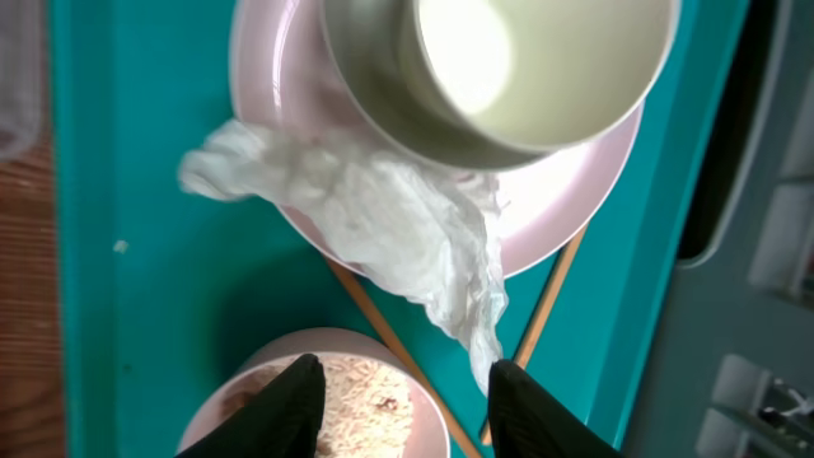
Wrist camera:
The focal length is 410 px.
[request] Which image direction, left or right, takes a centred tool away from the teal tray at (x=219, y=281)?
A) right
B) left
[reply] A) right
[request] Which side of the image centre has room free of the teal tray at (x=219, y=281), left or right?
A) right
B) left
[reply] A) right
